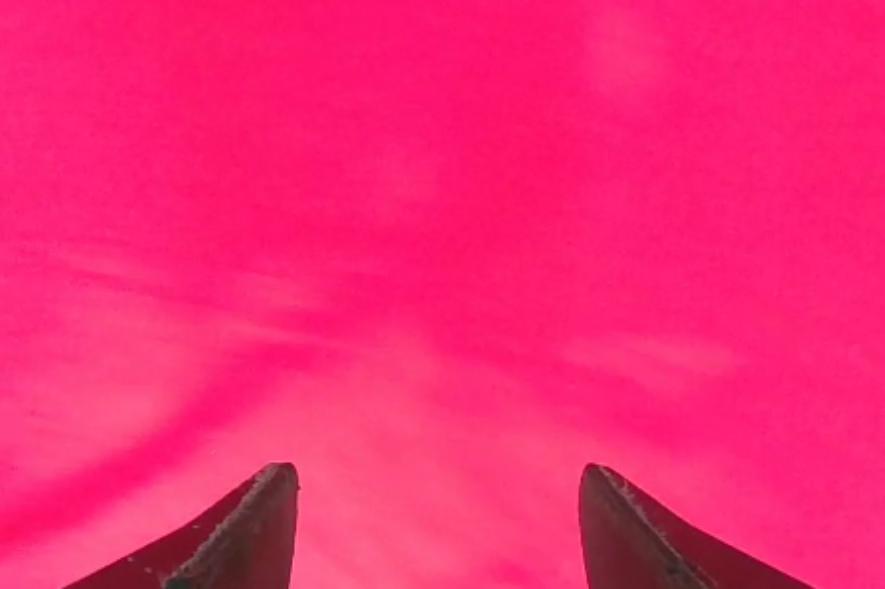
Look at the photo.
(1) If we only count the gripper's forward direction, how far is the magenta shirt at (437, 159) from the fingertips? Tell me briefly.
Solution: The magenta shirt at (437, 159): 11.1cm.
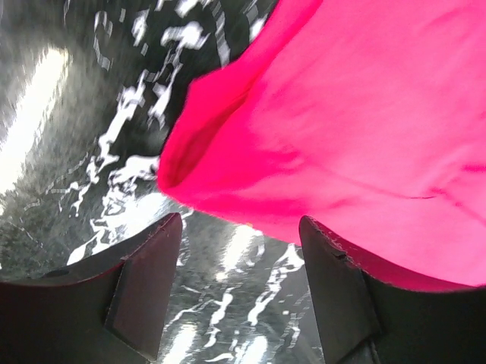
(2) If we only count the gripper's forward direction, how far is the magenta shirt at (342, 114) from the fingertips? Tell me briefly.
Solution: The magenta shirt at (342, 114): 9.0cm.
